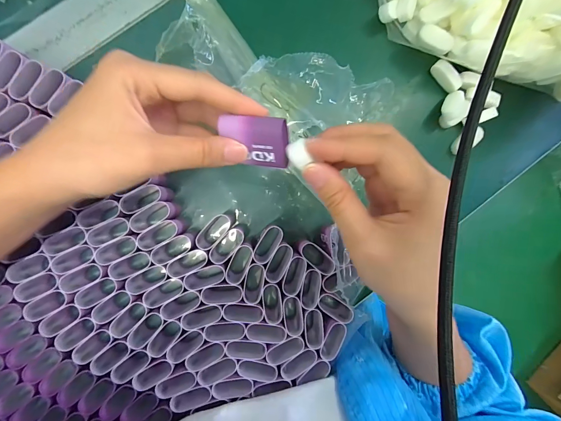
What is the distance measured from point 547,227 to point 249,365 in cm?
133.0

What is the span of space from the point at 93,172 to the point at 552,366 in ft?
4.711

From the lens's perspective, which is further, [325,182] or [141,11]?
[141,11]

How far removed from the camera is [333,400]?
0.772ft

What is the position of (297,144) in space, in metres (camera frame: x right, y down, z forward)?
(0.010, -0.039, 0.176)

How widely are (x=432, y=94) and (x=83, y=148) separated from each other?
1.032 feet

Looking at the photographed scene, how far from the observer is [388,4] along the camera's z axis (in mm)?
282

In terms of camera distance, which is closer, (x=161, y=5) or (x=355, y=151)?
(x=355, y=151)

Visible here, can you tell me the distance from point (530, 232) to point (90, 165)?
1441 millimetres

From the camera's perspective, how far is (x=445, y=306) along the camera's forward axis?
0.406 feet

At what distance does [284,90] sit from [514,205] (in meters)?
1.284

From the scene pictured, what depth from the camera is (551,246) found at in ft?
3.628

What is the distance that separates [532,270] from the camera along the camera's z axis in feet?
3.496

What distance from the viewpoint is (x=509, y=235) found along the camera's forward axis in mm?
1189

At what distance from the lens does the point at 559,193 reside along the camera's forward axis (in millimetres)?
1087

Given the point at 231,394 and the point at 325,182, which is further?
the point at 231,394

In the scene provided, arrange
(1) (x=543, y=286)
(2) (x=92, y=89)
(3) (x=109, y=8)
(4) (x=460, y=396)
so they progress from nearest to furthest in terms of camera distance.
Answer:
1. (2) (x=92, y=89)
2. (4) (x=460, y=396)
3. (3) (x=109, y=8)
4. (1) (x=543, y=286)

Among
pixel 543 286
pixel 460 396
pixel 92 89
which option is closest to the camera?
pixel 92 89

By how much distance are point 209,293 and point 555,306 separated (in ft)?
4.192

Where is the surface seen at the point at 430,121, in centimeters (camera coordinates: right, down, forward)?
(15.7, -9.3, 31.4)

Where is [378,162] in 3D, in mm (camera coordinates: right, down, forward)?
(52, -26, 161)

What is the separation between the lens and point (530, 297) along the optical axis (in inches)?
40.48

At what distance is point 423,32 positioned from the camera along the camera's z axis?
10.90 inches
